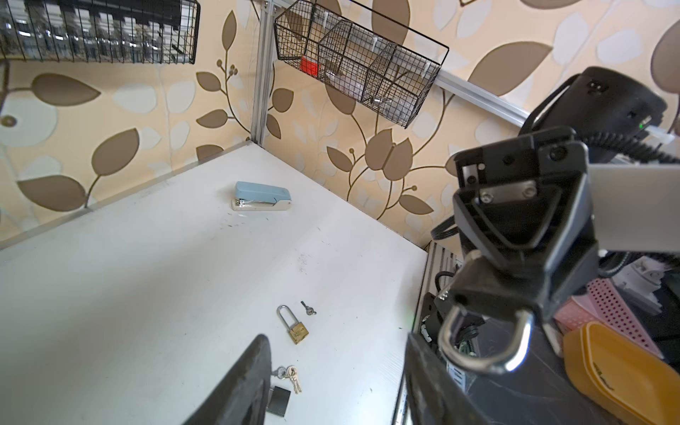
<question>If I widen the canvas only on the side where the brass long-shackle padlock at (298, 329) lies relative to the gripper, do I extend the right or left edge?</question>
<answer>left</answer>
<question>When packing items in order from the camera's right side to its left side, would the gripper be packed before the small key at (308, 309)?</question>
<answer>yes</answer>
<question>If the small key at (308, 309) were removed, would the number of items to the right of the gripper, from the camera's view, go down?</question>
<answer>no</answer>
